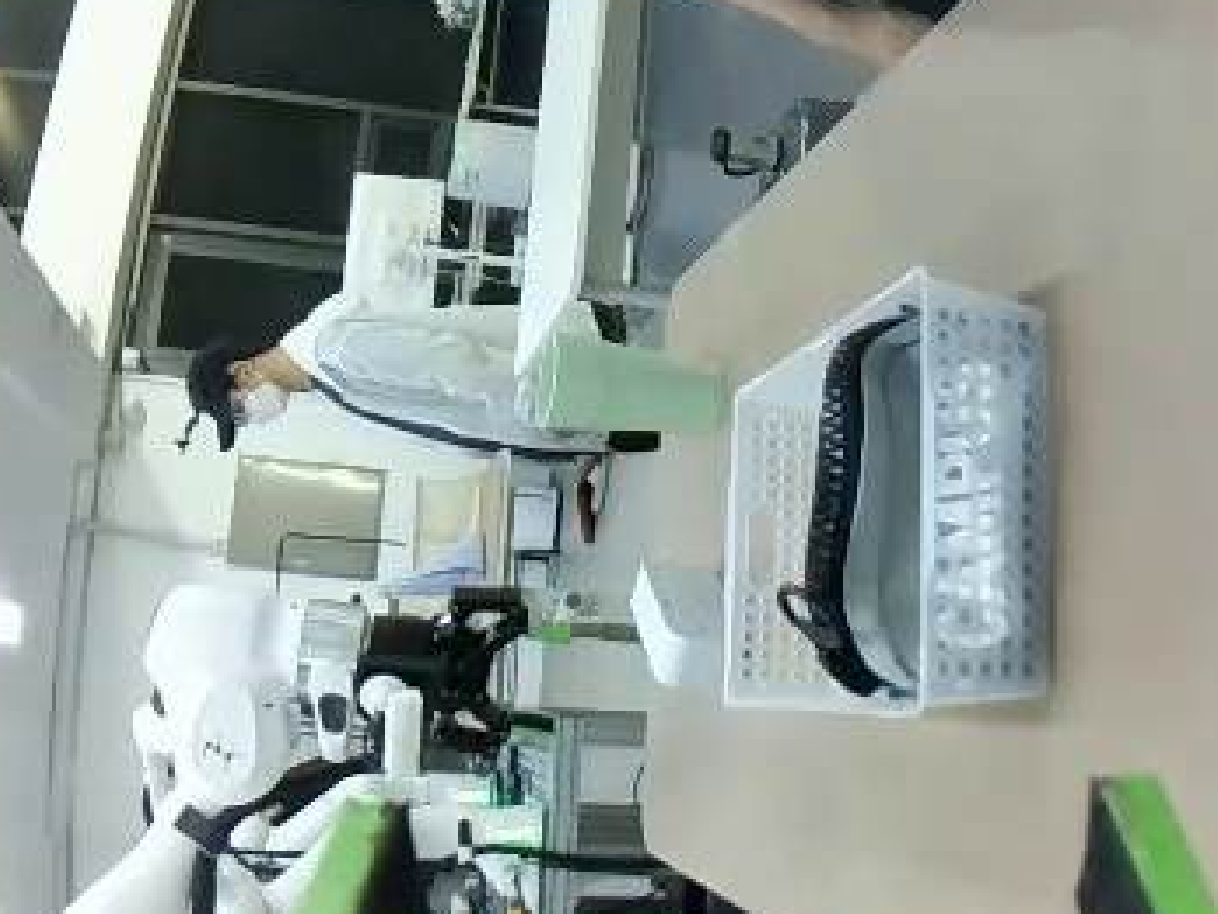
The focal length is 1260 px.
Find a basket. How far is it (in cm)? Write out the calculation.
Position in the image: (988, 527)
Opposite edges: (889, 292), (889, 716)
Apparent span = 716 - 292 = 424 px
Real span ≈ 21.2 cm
Distance = focal length * real span / apparent span = 1260 * 21.2 / 424 = 63.0 cm
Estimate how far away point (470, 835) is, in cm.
226.1
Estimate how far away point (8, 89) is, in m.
4.284
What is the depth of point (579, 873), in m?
2.224
